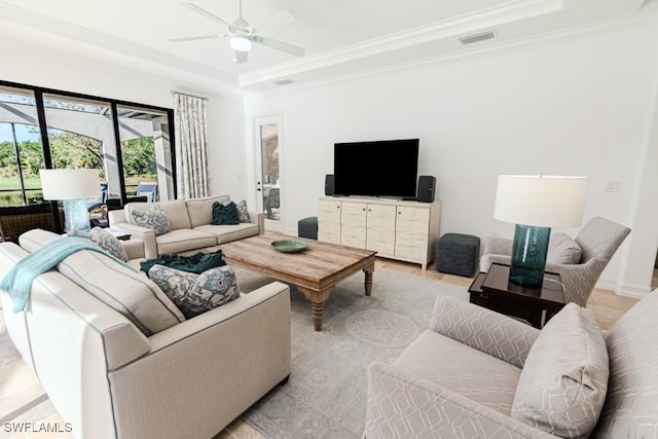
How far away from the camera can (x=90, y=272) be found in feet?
4.41

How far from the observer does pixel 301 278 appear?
7.84 ft

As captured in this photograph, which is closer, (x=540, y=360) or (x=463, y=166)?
(x=540, y=360)

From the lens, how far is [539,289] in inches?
72.7

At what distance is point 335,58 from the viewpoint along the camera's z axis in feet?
13.5

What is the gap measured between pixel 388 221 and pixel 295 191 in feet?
7.01

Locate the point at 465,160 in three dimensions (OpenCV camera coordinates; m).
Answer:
(1.75, -0.75, 3.89)

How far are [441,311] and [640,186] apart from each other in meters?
2.83

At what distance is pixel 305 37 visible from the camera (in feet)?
11.8

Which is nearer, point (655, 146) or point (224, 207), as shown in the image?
point (655, 146)

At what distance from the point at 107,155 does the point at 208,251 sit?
8.81ft

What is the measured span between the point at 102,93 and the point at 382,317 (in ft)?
15.7

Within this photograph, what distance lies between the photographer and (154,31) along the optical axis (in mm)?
3439

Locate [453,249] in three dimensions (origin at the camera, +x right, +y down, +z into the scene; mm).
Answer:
(1498, 358, 3641)

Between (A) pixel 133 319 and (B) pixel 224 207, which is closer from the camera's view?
(A) pixel 133 319

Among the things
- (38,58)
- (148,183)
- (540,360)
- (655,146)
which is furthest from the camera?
(148,183)

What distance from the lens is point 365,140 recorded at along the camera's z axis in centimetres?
464

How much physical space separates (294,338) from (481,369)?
1420 millimetres

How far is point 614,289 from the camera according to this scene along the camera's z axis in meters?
3.22

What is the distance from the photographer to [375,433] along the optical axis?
1001mm

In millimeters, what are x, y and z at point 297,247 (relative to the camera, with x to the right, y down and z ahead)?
(-312, 276, 3020)

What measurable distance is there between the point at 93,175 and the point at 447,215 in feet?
13.6

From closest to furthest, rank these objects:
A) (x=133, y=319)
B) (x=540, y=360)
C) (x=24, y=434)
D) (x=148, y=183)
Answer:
1. (x=540, y=360)
2. (x=133, y=319)
3. (x=24, y=434)
4. (x=148, y=183)
